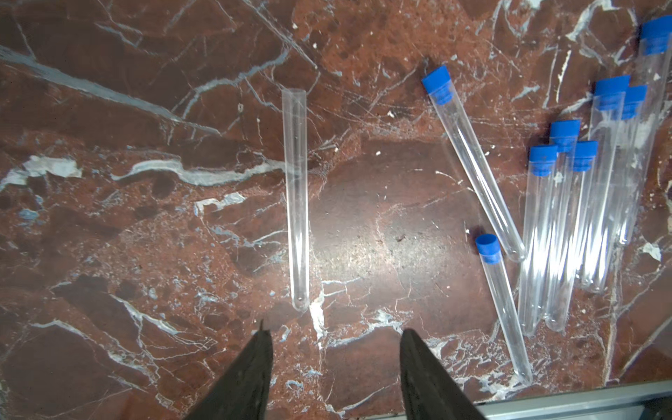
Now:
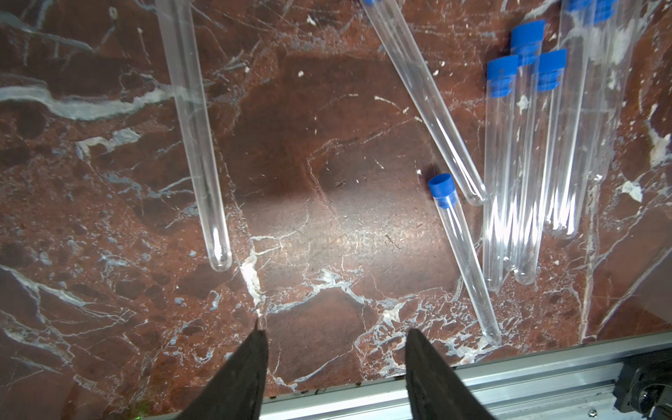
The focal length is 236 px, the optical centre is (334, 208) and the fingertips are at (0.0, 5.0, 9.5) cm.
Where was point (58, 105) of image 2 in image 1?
[186, 174]
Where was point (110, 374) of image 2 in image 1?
[186, 395]
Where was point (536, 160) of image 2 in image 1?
[567, 224]
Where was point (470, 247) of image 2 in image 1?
[508, 296]
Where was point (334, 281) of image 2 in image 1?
[387, 320]
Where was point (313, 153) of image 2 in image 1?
[381, 214]
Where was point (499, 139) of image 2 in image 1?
[537, 206]
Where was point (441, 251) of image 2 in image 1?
[482, 298]
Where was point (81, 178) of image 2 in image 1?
[193, 230]
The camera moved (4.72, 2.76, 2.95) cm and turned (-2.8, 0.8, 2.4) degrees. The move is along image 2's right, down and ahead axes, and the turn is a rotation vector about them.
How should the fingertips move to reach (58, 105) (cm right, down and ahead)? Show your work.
In image 1: (186, 174)
Lens distortion: small
Without the rotation = (186, 174) rotated by (2.8, -0.8, -2.4) degrees = (179, 168)
Shift in x = 179 − 58 = 121 px
Pixels from centre = 179 − 334 = -155 px
Depth = (focal length × move right − pixels from centre × move ahead) ÷ shift = (236 × 4.72 − (-155) × 2.95) ÷ 121 = (1113.92 − (-457.25)) ÷ 121 = 1571.17 ÷ 121 = 13.0 cm
Right of the camera ≈ -15.3 cm
Down from the camera ≈ -5.3 cm
From the fingertips = (right, down, depth) − fingertips = (-15.3, -5.3, 13.0) − (0.0, 5.0, 9.5) = (-15.3, -10.3, 3.5) cm
Between the fingers? no
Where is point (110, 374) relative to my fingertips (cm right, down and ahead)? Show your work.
In image 1: (186, 395)
Lens distortion: small
Without the rotation = (186, 395) rotated by (2.8, -0.8, -2.4) degrees = (194, 384)
Shift in x = 194 − 110 = 84 px
Pixels from centre = 194 − 334 = -140 px
Depth = (focal length × move right − pixels from centre × move ahead) ÷ shift = (236 × 4.72 − (-140) × 2.95) ÷ 84 = (1113.92 − (-413)) ÷ 84 = 1526.92 ÷ 84 = 18.2 cm
Right of the camera ≈ -17.4 cm
Down from the camera ≈ 12.1 cm
From the fingertips = (right, down, depth) − fingertips = (-17.4, 12.1, 18.2) − (0.0, 5.0, 9.5) = (-17.4, 7.1, 8.7) cm
Between the fingers? no
